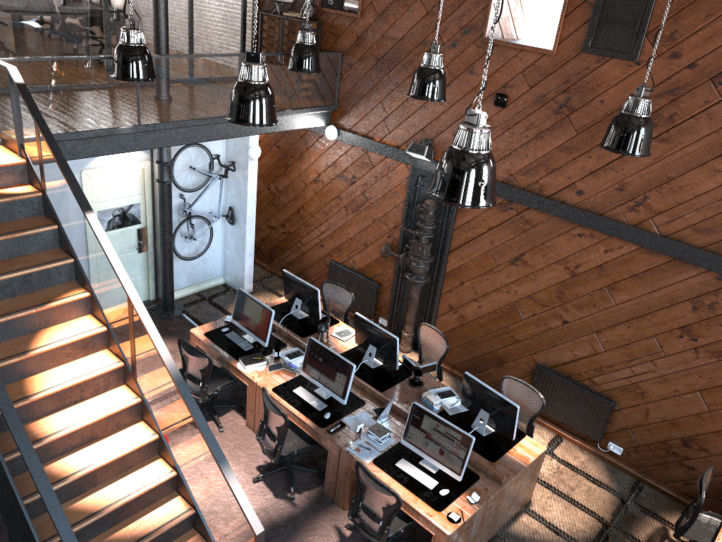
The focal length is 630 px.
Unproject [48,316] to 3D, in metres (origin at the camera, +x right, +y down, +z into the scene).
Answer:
(-2.63, 0.38, 5.26)

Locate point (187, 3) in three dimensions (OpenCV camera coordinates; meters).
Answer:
(-2.46, -3.78, 8.85)

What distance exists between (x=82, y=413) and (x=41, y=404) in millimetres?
313

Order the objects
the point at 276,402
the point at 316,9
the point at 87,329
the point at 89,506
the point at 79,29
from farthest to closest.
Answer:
the point at 316,9 → the point at 79,29 → the point at 276,402 → the point at 87,329 → the point at 89,506

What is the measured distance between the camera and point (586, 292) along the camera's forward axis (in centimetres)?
730

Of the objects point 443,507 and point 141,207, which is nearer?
point 443,507

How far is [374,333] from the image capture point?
7399 millimetres

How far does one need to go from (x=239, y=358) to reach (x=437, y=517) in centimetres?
299

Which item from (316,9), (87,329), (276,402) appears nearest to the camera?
(87,329)

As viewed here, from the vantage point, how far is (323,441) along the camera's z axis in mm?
6419

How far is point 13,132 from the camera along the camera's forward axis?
571cm

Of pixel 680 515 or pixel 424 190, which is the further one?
pixel 424 190

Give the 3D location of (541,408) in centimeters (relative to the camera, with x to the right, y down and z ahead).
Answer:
(199, 152, 691)

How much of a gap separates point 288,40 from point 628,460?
717cm

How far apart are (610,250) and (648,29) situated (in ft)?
7.51

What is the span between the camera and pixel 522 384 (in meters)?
7.10

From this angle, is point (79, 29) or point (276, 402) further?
point (79, 29)

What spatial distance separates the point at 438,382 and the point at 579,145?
3.14 metres

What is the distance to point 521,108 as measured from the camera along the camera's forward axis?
724 cm

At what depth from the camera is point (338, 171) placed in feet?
31.1

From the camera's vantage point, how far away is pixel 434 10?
7664 mm

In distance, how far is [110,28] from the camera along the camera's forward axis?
8155mm

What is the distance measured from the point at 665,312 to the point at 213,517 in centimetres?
503
